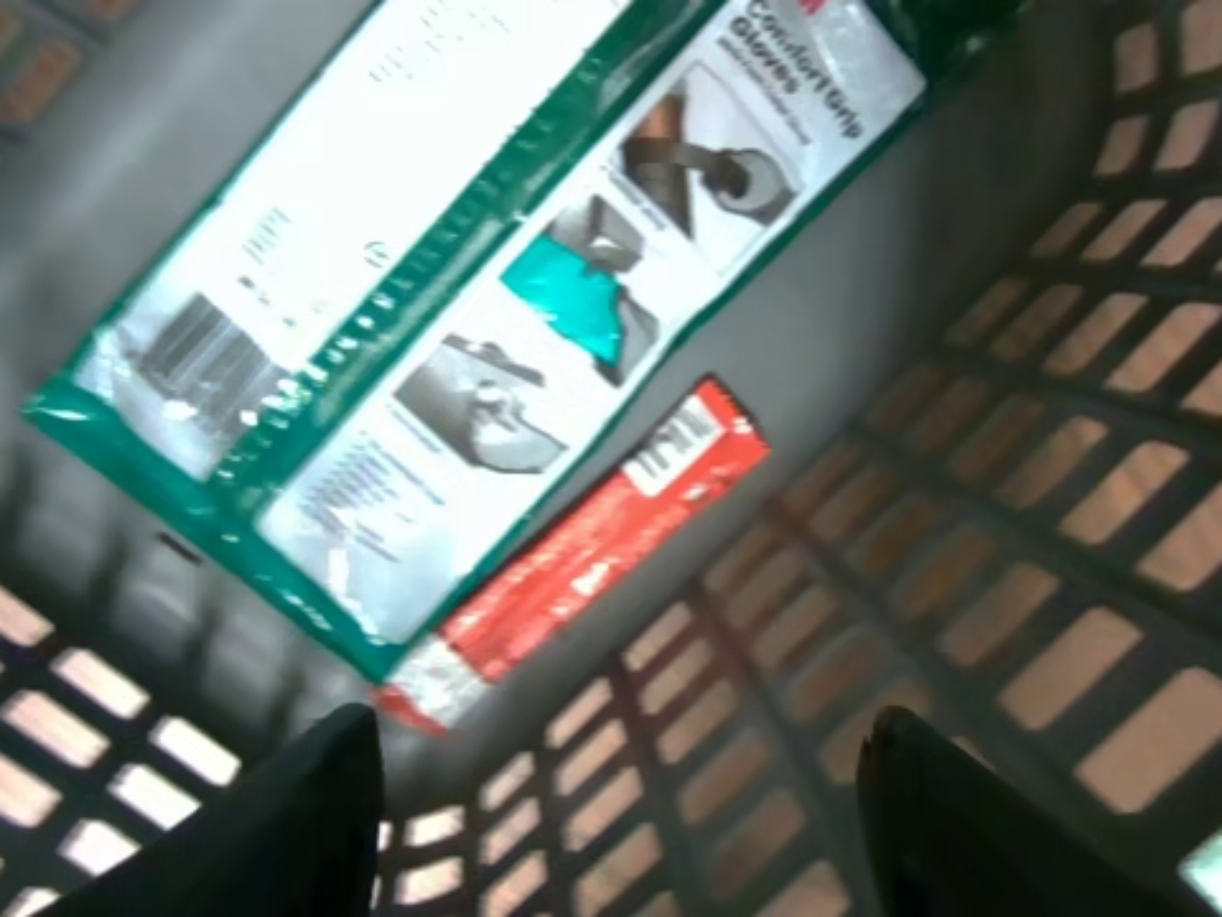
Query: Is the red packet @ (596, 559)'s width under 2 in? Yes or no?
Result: Yes.
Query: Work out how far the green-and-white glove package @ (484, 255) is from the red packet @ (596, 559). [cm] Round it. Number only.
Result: 10
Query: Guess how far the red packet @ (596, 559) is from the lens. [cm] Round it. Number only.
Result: 27
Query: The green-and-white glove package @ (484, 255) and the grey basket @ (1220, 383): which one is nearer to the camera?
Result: grey basket
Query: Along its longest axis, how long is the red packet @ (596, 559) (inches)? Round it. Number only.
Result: 6
